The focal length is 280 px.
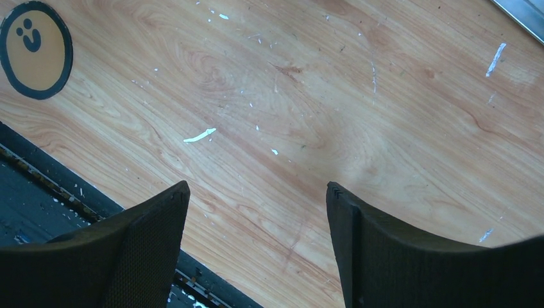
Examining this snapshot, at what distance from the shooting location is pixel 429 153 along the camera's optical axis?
0.747ft

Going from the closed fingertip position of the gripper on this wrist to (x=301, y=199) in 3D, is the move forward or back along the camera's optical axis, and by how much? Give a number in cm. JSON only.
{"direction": "forward", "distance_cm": 10.1}

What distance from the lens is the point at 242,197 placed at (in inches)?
10.20

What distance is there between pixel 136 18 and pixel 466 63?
11.12 inches

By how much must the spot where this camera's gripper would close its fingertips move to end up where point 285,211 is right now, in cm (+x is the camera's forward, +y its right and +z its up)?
(10.5, 2.1, -3.5)

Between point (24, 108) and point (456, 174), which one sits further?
point (24, 108)

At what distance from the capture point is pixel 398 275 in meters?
0.07

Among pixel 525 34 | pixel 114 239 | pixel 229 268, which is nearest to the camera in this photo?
pixel 114 239

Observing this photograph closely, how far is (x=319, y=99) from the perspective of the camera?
0.772ft

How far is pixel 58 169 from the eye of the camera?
304 mm

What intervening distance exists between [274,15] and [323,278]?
24.0cm

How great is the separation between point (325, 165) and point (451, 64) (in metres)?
0.13

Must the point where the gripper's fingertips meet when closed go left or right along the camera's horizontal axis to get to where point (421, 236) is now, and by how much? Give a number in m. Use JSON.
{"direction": "right", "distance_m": 0.049}

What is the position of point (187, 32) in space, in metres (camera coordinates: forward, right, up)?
(0.245, -0.073, 0.107)

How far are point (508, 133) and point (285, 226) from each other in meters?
0.20

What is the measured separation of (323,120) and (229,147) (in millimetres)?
88

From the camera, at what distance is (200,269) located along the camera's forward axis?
0.28 meters

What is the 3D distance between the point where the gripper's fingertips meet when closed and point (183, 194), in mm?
39

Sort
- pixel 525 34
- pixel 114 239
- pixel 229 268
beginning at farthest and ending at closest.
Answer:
pixel 229 268
pixel 525 34
pixel 114 239

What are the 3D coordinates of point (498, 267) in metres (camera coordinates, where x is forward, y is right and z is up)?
(0.042, 0.035, -0.018)

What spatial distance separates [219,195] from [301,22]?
0.556 ft

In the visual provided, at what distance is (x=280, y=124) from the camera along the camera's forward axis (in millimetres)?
244

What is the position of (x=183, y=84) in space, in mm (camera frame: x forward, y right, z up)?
(252, -78, 62)

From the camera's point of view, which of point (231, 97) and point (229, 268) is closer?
point (231, 97)

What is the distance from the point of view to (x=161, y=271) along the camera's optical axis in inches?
4.26

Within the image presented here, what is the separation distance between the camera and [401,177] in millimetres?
234

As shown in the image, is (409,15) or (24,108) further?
(24,108)
